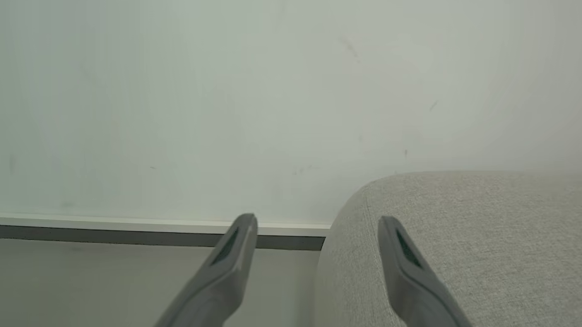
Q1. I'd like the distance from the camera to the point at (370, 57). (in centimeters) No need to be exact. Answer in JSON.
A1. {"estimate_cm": 51}

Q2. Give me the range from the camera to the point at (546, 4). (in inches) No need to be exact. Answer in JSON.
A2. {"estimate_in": 18}

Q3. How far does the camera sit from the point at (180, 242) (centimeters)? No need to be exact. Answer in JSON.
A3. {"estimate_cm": 69}

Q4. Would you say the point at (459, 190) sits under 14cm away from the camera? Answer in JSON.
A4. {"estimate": false}

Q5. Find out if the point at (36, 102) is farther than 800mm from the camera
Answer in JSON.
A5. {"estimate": false}

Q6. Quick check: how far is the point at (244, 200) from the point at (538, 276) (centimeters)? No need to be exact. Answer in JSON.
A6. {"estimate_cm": 53}

